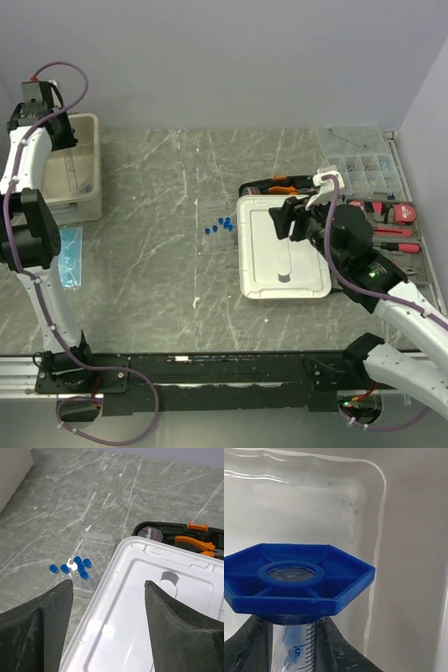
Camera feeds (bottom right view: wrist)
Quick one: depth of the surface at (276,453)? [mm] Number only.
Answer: 250
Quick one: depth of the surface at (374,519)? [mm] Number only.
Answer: 272
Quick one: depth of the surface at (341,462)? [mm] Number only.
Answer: 255
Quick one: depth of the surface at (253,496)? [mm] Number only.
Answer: 279
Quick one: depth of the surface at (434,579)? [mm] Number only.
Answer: 167
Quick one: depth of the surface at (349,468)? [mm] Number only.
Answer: 264
